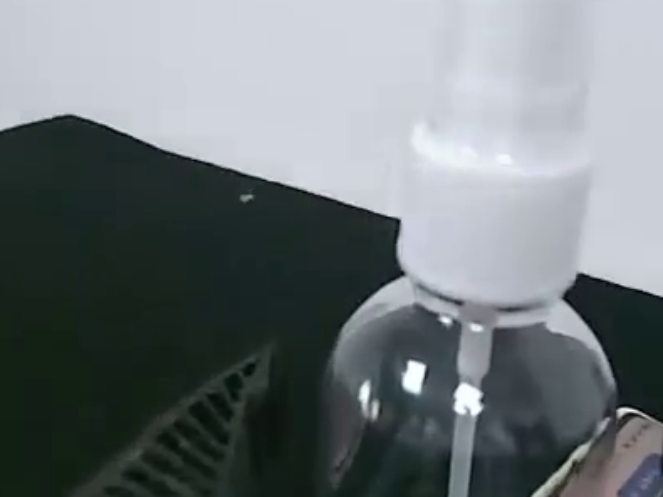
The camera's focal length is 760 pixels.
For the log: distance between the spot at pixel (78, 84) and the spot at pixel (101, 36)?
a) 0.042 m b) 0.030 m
a
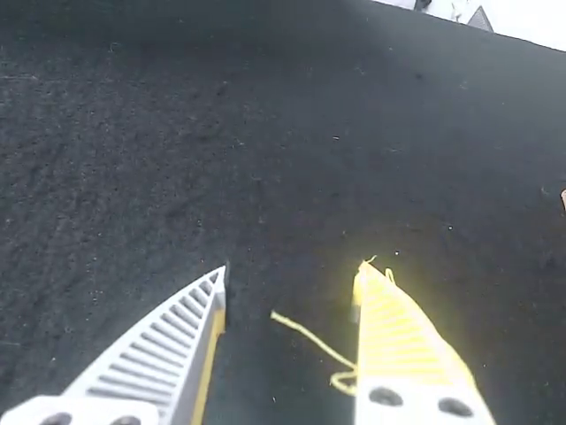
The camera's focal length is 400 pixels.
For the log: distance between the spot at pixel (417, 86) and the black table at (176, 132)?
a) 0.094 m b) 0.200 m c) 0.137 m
b
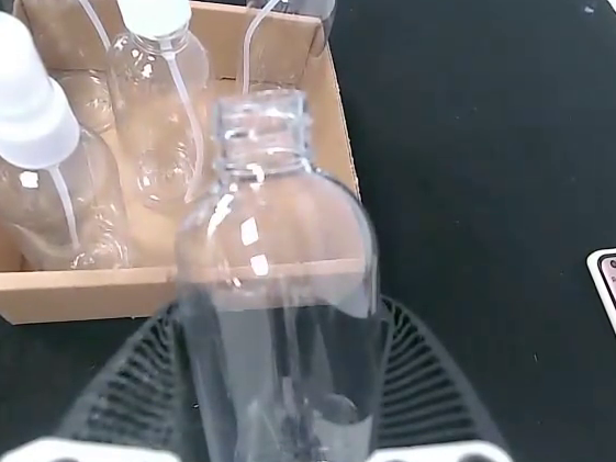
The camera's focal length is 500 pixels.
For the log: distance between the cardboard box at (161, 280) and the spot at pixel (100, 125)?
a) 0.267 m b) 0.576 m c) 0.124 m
c
